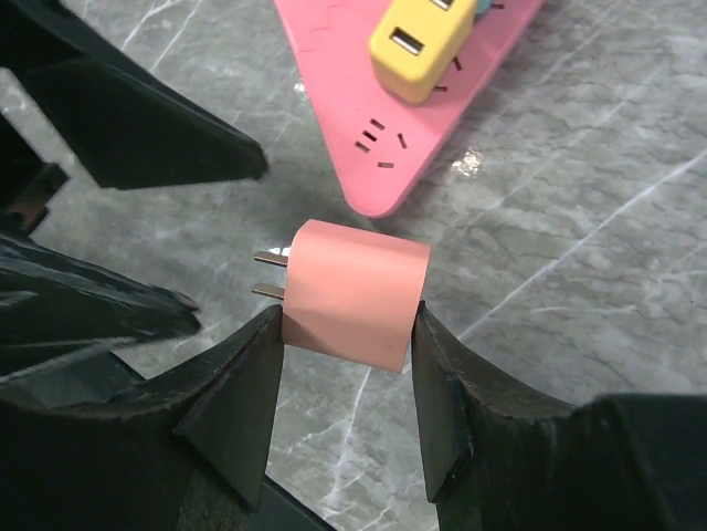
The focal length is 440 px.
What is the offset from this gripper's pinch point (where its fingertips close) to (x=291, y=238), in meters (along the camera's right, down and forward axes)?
(-0.036, -0.033, 0.108)

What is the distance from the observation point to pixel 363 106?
205mm

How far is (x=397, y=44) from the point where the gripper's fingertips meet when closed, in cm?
9.9

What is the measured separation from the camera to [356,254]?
0.430 ft

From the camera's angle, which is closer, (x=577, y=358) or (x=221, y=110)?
(x=577, y=358)

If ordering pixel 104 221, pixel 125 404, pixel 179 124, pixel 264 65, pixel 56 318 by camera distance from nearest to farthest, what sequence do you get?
pixel 125 404 < pixel 56 318 < pixel 179 124 < pixel 264 65 < pixel 104 221

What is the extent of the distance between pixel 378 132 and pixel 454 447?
0.161m

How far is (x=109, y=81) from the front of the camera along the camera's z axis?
0.141 meters

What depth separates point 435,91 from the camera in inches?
7.81

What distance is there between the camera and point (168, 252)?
0.938ft

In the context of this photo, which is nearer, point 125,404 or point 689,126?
point 125,404

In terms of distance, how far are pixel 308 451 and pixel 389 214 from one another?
14.9cm

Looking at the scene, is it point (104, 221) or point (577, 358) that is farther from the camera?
point (104, 221)

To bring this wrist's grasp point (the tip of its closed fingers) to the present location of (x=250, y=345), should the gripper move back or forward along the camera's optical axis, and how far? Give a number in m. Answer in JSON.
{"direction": "back", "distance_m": 0.043}

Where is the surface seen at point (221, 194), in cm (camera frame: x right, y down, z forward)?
(-8.8, -4.3, 27.2)

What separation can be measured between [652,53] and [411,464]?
0.237 metres

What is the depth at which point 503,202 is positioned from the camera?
0.221m

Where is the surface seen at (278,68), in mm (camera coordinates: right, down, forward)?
(-49, -116, 258)

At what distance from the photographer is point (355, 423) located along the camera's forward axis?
0.815 ft

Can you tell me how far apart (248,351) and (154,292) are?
0.028 meters

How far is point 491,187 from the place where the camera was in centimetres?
22.2

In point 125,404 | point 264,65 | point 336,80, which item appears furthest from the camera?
point 264,65

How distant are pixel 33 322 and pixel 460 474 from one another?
111 millimetres

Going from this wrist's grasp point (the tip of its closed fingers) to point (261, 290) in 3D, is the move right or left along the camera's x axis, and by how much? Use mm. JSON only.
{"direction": "left", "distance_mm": 30}

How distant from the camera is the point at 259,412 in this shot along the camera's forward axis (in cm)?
11.2

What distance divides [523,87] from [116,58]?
17.9 cm

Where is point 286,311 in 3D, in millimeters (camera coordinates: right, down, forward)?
(-24, 15, 139)
